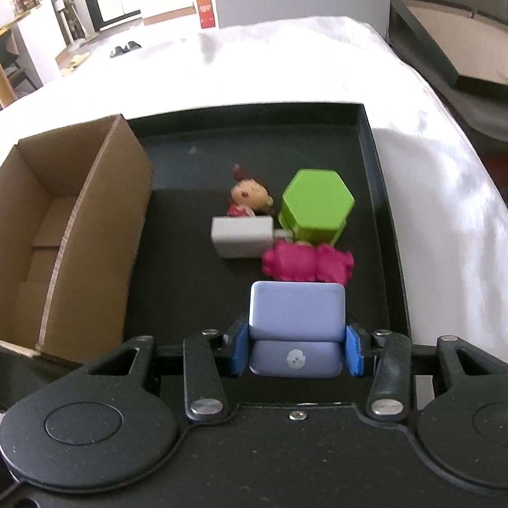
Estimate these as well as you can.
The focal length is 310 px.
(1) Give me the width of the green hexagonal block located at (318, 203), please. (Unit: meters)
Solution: It's about 0.049 meters across.
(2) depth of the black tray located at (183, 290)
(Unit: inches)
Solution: Close to 9.4 inches.
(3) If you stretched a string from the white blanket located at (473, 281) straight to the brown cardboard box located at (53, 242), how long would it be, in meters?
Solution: It comes to 0.415 meters.
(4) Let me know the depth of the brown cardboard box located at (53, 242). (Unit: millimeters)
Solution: Around 251 millimeters.
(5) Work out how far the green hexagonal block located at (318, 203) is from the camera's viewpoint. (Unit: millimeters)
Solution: Roughly 220 millimeters from the viewpoint.
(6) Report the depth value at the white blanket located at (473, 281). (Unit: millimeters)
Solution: Estimated at 231 millimeters.
